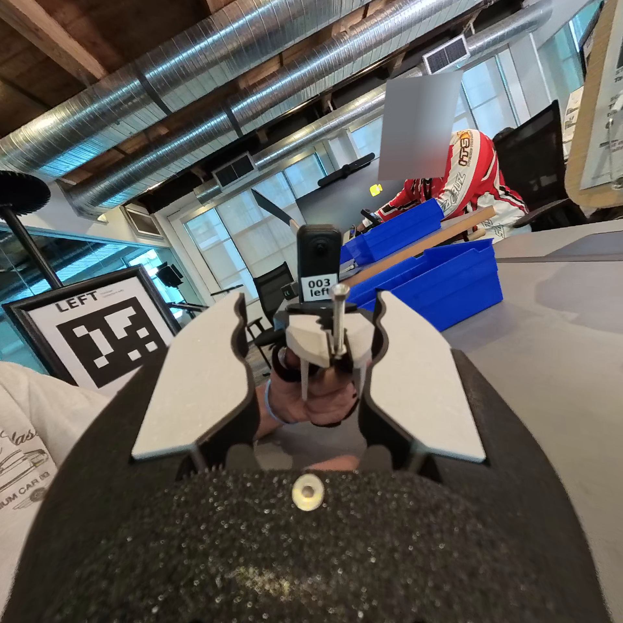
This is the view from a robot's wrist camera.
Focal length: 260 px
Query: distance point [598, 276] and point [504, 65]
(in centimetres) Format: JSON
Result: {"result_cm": 675.9}
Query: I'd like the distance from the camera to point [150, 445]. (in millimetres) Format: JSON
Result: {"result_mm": 60}
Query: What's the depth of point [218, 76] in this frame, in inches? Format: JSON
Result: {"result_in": 93.5}
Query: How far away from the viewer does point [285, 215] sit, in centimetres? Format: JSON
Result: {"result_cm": 127.8}
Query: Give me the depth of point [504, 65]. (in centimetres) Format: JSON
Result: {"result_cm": 461.3}
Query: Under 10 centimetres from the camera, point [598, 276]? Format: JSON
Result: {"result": false}
